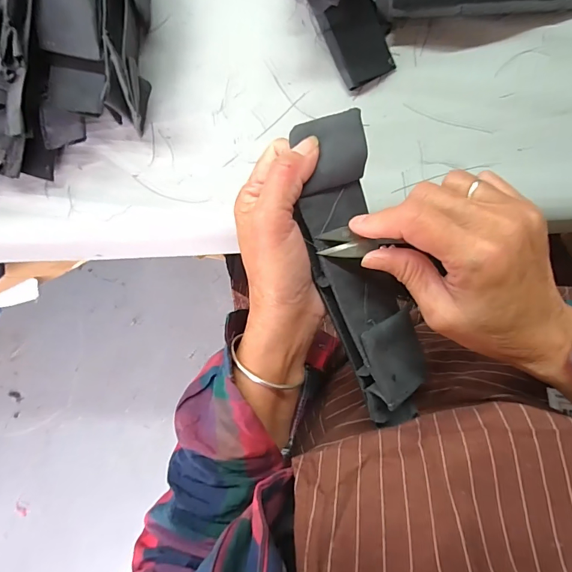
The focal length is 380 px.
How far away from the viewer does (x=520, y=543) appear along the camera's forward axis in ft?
0.498

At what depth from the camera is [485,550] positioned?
0.148 meters

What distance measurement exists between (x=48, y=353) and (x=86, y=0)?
1.229 m

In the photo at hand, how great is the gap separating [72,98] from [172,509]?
34.1cm

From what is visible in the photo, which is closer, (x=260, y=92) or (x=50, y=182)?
(x=260, y=92)

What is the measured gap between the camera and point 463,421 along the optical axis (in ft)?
0.656

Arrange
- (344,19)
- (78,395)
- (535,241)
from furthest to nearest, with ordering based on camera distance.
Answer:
1. (78,395)
2. (344,19)
3. (535,241)

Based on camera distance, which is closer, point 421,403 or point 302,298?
point 302,298

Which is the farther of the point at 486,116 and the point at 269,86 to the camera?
the point at 269,86

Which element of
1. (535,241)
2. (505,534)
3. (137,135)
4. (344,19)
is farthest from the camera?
(137,135)

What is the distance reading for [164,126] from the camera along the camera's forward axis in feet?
1.230

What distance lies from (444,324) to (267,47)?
296mm

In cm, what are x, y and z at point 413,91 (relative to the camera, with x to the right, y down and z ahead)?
(11.1, -16.7, 31.6)

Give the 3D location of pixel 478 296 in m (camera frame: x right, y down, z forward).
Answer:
(0.096, 0.005, 0.177)

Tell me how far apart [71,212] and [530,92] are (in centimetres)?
42.8

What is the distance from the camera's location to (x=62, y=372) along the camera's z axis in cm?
131.8

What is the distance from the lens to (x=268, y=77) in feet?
1.143

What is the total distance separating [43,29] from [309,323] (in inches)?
12.74

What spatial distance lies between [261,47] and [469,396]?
343 millimetres

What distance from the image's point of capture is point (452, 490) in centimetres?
16.5

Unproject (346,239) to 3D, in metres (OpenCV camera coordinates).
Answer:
(0.038, -0.028, 0.225)

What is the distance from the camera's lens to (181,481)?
275 millimetres

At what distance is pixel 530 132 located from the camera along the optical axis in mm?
291
